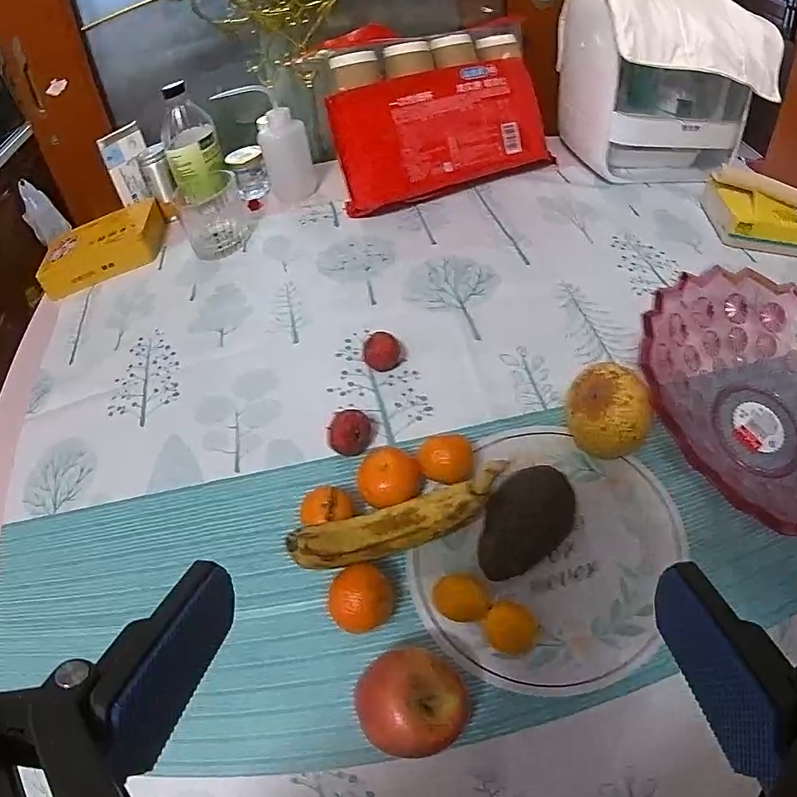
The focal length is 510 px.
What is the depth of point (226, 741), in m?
0.270
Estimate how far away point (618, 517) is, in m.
0.356
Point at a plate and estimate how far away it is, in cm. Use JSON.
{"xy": [590, 595], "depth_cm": 32.4}
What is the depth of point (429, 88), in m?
0.500
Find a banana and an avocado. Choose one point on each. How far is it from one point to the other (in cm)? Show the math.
Banana: at (356, 540), depth ≈ 30.9 cm
Avocado: at (531, 510), depth ≈ 31.0 cm
Offset across the image ≈ 11.0 cm
Depth offset = 31.0 - 30.9 = 0.1 cm
Distance = √(offset across the image² + depth offset²) = √(11.0² + 0.1²) = 11.0 cm
